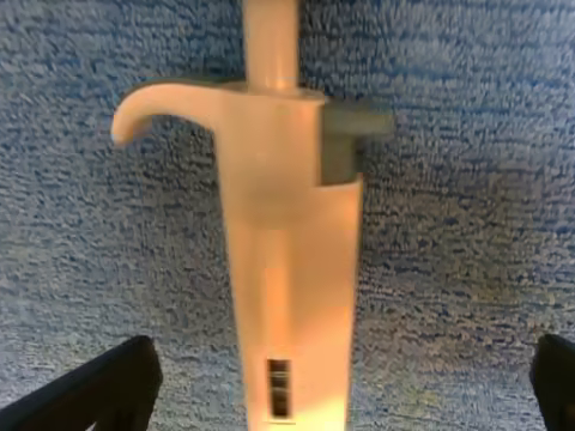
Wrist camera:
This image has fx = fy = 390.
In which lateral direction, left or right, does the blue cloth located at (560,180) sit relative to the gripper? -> right
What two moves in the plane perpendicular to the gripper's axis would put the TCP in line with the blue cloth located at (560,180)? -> right by 6 cm and up by 4 cm
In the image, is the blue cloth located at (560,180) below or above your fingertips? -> above
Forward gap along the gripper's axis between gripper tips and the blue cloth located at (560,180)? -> approximately 3 cm
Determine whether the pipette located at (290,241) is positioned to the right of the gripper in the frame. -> no
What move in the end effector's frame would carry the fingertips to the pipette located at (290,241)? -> left by 1 cm, up by 3 cm and forward by 1 cm
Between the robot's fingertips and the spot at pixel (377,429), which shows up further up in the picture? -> the robot's fingertips
